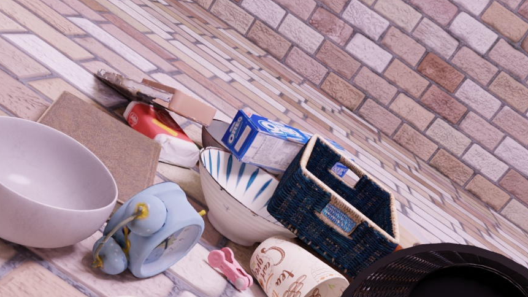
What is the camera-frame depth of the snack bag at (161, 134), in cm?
83.1
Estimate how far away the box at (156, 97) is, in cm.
87.9
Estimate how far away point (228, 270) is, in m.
0.61
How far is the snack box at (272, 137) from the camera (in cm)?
83.0
